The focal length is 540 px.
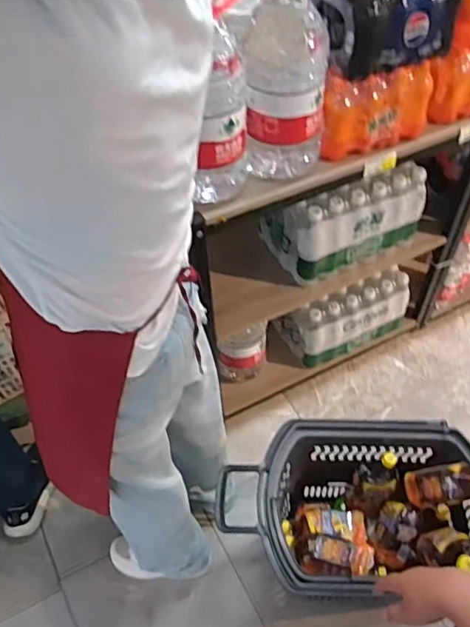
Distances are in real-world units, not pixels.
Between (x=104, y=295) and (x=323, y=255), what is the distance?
2.819 feet

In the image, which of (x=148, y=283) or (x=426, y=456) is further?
(x=426, y=456)

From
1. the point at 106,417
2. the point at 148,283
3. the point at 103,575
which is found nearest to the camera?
the point at 148,283

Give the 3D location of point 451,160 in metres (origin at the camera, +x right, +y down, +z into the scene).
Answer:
(0.617, -0.430, 1.554)

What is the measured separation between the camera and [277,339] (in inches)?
70.72

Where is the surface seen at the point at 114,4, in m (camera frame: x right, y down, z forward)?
(-0.092, -0.235, 0.448)

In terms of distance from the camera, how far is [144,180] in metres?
0.545

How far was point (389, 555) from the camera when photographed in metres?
1.207

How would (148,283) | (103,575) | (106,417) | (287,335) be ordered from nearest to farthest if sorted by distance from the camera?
1. (148,283)
2. (106,417)
3. (103,575)
4. (287,335)

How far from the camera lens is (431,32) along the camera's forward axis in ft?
3.512

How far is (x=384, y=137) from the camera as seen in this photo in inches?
47.65

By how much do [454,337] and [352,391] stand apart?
43.9cm

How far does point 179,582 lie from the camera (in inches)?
53.90

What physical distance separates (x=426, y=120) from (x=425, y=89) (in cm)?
7.7

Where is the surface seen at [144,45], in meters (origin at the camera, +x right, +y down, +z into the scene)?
(-0.074, -0.221, 0.481)

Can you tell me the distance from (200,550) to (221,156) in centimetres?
94.4

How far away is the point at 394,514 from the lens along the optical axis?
4.086 ft

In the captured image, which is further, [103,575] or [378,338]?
[378,338]

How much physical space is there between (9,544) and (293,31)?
1.428 m

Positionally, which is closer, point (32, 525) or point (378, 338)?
point (32, 525)

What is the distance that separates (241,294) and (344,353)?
0.488m

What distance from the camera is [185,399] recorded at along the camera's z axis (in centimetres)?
110.3

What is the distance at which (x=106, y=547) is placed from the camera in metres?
1.420
